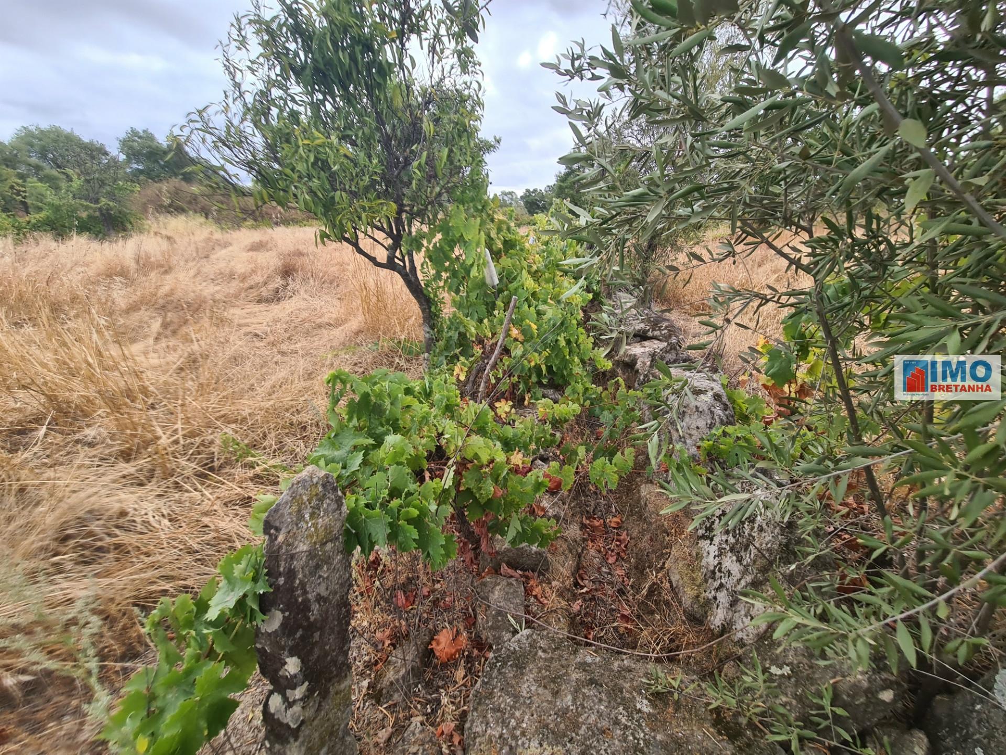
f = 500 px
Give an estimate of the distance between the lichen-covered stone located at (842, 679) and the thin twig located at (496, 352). About 142 centimetres.
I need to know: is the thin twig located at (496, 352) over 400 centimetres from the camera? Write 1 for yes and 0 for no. 0
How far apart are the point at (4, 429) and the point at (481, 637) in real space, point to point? About 248 centimetres.
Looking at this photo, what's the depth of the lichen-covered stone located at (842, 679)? About 137 centimetres.
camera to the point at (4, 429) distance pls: About 240 centimetres.
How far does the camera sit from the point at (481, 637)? About 189 centimetres.
